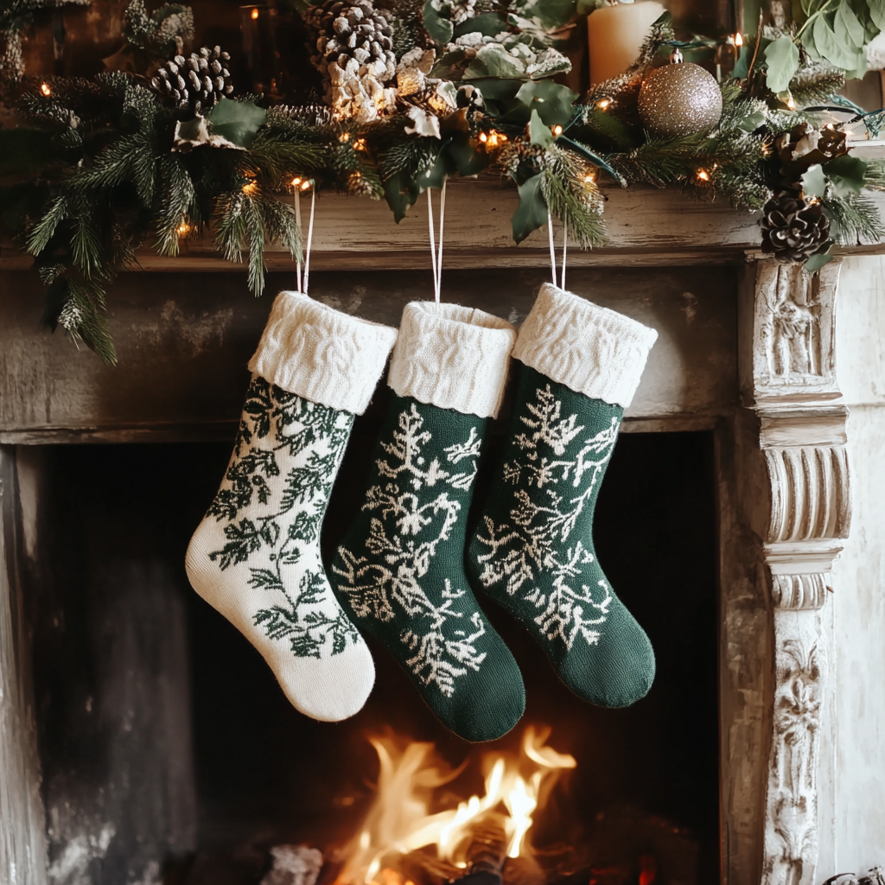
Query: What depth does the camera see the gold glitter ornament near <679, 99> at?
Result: About 105.2 centimeters.
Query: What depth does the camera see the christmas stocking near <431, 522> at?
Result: About 114.7 centimeters.
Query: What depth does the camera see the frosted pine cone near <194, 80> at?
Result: About 108.6 centimeters.
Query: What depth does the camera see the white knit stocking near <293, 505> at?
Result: About 114.9 centimeters.
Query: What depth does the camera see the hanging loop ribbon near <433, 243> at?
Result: About 113.7 centimeters.
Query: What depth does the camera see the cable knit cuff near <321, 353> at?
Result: About 110.2 centimeters.
